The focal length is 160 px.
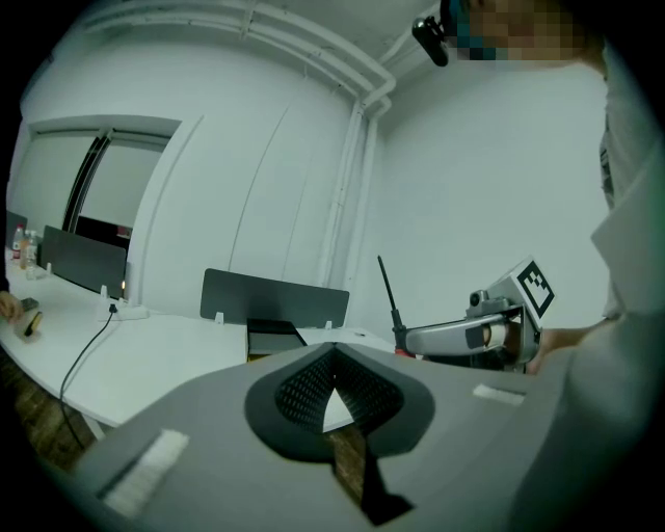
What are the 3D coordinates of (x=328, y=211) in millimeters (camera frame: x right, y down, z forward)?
(-28, -373, 1049)

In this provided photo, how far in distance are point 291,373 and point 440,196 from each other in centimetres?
115.9

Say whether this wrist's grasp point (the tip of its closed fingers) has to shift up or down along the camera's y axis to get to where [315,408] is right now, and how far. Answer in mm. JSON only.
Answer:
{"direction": "down", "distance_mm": 31}

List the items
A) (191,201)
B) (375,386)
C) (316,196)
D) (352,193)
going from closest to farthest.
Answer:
1. (375,386)
2. (191,201)
3. (316,196)
4. (352,193)

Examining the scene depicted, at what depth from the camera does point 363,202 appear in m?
1.127

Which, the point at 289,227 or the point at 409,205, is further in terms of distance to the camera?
the point at 409,205

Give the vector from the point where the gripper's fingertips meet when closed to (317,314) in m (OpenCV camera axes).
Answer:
(-0.098, 0.234, 0.778)

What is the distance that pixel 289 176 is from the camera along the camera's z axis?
894 mm

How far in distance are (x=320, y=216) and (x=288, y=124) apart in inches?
28.52

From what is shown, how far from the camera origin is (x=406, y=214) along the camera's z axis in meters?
1.039

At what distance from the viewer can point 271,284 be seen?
74.7 cm

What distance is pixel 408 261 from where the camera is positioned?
0.958 meters

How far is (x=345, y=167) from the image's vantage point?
1.038 meters

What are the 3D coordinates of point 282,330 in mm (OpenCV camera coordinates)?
(-205, 266, 590)

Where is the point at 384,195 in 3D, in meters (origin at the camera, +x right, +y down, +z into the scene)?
(0.453, -0.605, 1.262)

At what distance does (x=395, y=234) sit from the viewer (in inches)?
42.98

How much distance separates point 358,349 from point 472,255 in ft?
2.891

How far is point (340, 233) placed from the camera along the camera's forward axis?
43.12 inches

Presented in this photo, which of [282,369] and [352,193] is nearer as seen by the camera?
[282,369]

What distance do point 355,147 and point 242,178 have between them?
2.990 ft

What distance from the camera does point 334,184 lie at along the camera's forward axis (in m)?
1.064

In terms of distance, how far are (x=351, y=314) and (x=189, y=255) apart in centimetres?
108.2

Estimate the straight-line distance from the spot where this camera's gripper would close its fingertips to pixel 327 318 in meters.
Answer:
0.861

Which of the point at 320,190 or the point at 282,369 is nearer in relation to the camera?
the point at 282,369

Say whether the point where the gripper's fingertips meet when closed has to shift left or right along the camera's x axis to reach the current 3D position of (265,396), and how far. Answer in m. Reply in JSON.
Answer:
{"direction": "left", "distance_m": 0.032}

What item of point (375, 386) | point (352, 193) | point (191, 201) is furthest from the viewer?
point (352, 193)

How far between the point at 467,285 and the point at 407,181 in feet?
2.911
